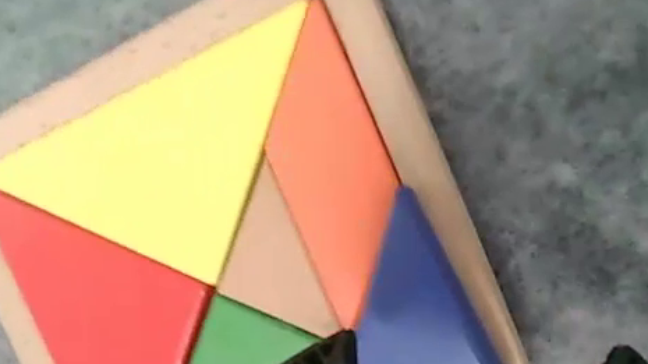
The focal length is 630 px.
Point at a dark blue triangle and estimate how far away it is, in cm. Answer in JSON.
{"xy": [417, 322], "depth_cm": 14.6}
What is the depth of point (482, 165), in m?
0.14
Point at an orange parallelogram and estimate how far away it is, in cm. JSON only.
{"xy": [332, 155], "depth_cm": 14.3}
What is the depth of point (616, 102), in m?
0.13
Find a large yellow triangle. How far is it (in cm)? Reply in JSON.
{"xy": [159, 155], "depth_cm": 15.3}
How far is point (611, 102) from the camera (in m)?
0.13
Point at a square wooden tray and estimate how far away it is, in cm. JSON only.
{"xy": [388, 99], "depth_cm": 13.9}
